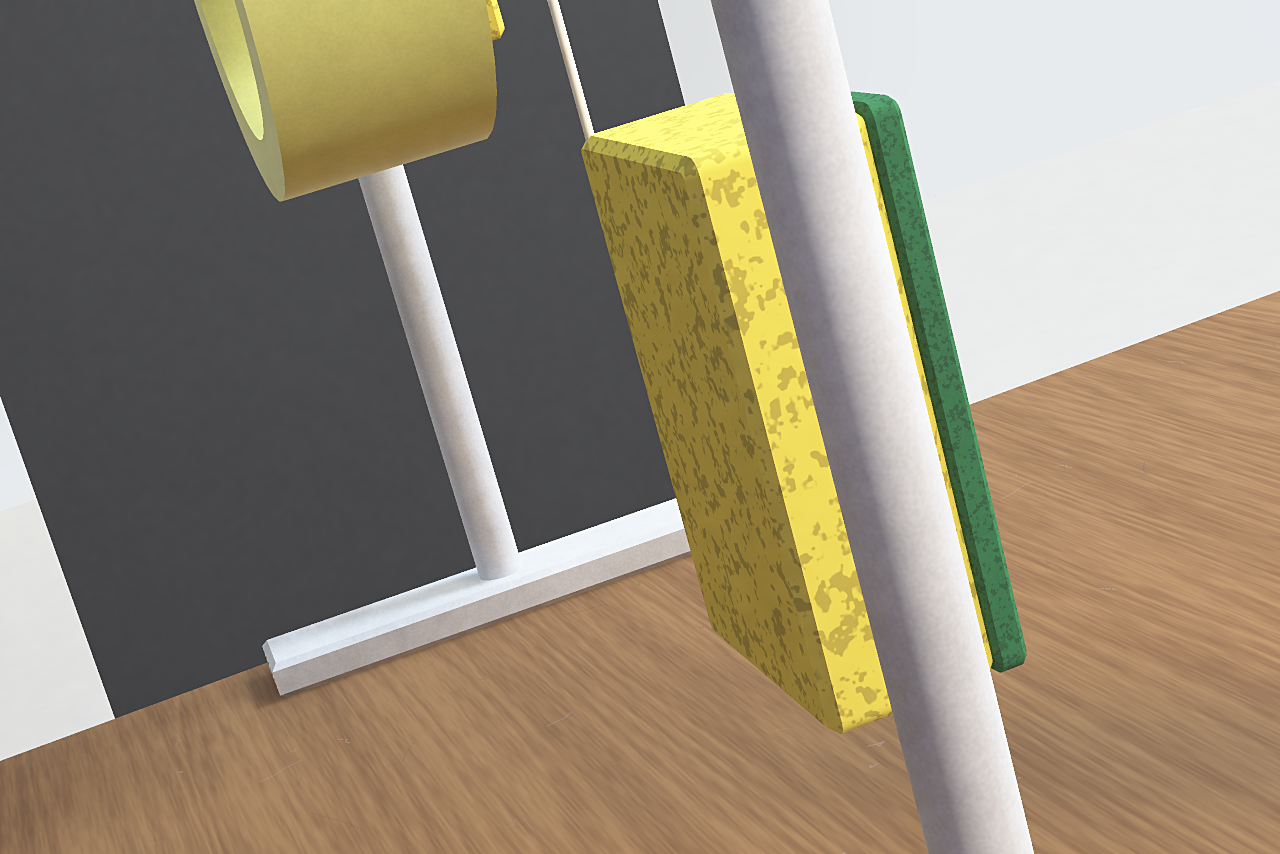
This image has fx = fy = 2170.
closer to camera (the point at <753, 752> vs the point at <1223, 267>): point at <753, 752>
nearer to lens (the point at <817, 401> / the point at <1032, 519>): point at <817, 401>
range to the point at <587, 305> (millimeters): 1536
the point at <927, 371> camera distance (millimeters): 354
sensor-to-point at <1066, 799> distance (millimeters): 481
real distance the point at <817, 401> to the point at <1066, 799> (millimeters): 224
